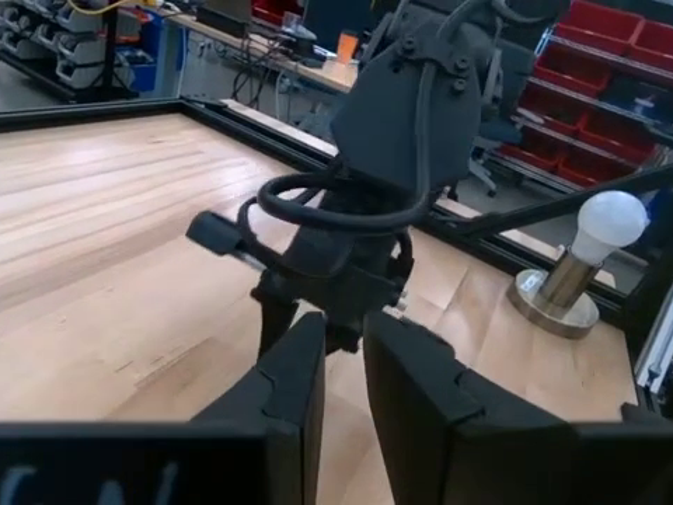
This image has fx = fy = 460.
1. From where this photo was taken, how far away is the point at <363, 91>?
21.5 centimeters
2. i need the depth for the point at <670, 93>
364.5 centimeters
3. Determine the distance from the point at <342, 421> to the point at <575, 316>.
34.0 centimeters
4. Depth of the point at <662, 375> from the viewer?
48.9 centimeters
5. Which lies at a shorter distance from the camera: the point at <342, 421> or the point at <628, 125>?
The point at <342, 421>
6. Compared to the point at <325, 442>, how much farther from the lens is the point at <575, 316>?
23.1 centimeters
